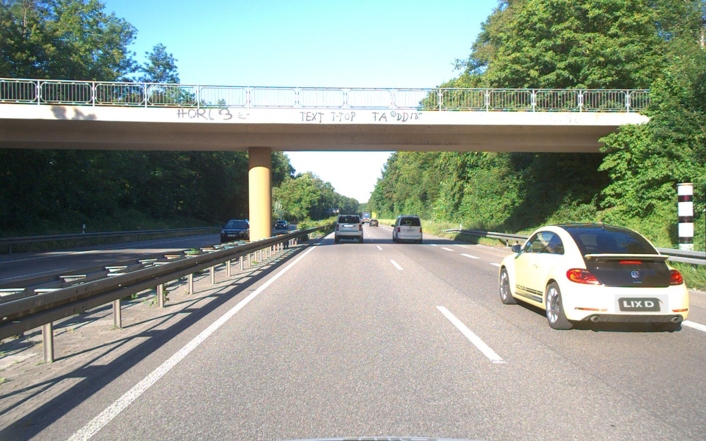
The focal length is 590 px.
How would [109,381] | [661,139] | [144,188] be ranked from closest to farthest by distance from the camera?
[109,381] → [661,139] → [144,188]

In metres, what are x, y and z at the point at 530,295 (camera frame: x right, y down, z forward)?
(2.83, 1.23, 9.76)

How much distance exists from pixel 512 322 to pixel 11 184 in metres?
34.0

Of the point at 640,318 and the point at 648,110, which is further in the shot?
the point at 648,110

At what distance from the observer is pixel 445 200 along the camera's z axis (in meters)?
70.6

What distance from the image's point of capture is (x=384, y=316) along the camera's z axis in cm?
931

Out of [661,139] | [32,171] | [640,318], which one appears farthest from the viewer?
[32,171]

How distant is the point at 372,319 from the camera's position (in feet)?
29.8

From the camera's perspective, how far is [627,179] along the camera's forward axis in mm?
25500

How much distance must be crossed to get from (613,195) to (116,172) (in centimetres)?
4327

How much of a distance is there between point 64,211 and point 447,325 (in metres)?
43.8

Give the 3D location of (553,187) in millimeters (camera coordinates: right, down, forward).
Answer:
(11765, -1709, 35800)

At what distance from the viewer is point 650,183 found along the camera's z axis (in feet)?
74.6

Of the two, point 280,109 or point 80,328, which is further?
point 280,109

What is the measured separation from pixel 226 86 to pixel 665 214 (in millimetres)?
18139

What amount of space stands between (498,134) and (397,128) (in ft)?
16.3

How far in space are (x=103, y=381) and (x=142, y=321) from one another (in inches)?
150

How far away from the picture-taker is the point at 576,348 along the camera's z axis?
279 inches

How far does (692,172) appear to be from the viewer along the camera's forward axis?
67.8 ft

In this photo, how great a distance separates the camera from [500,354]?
6815mm

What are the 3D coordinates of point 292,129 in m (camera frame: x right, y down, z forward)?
(-3.00, -3.77, 26.89)

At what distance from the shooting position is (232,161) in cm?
7600

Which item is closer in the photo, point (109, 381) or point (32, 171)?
point (109, 381)
